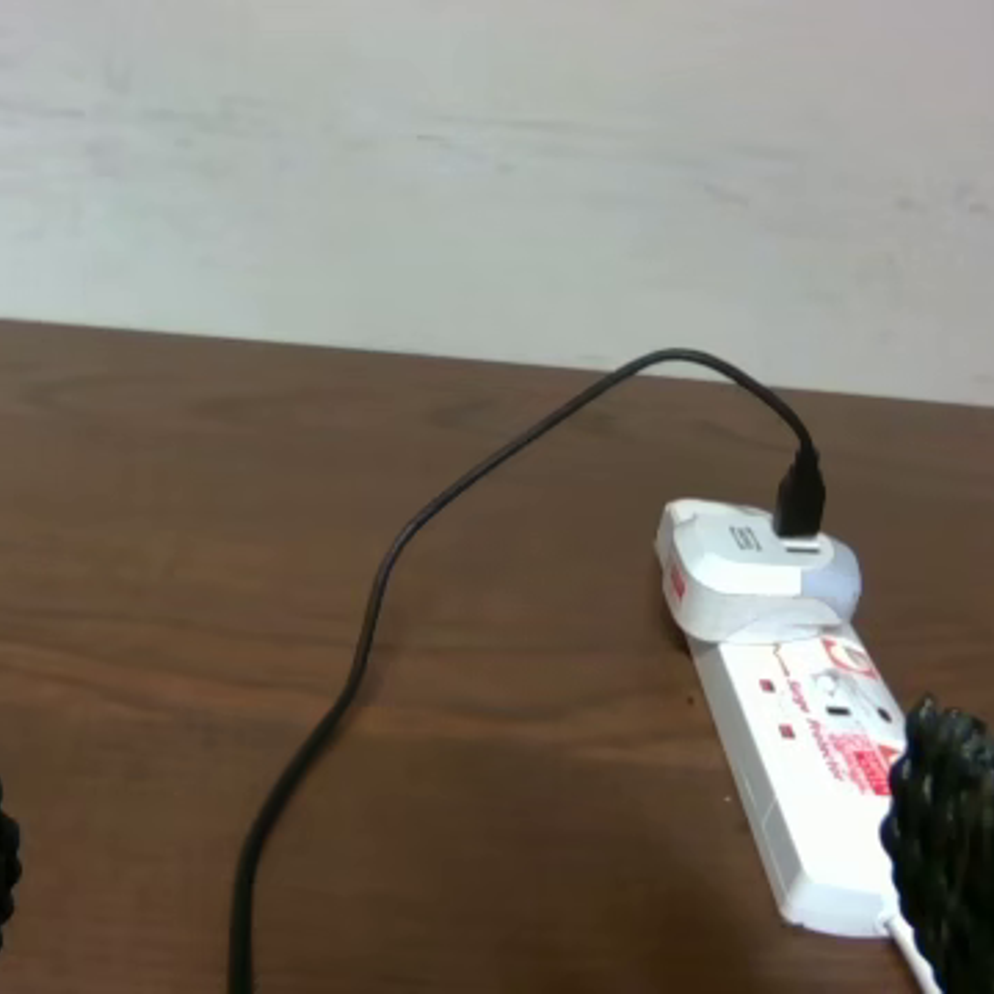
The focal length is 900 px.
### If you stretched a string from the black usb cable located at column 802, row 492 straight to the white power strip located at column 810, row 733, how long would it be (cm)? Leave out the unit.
9.1

